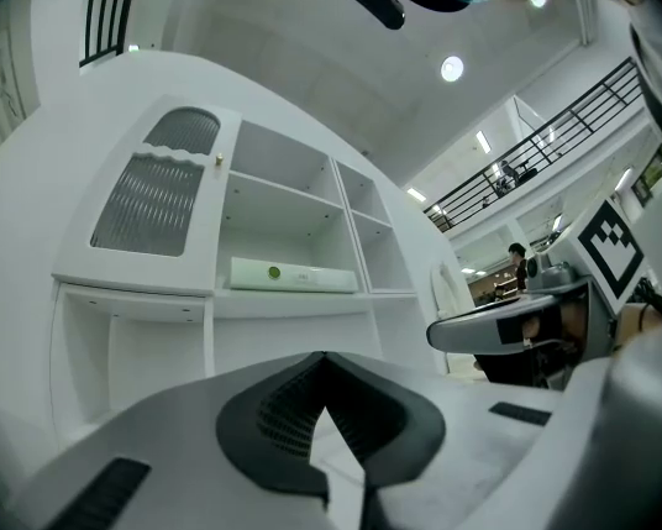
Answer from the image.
Query: is the spot at (430,262) closer than 65 cm to the camera
Write 1 for yes and 0 for no.
Result: 0
Query: Need depth of the spot at (273,134) from the camera. In cm, please. Just the number.
Result: 60.2
Query: Report the depth value at the spot at (337,294). In cm, please. Just the number.
Result: 46.3
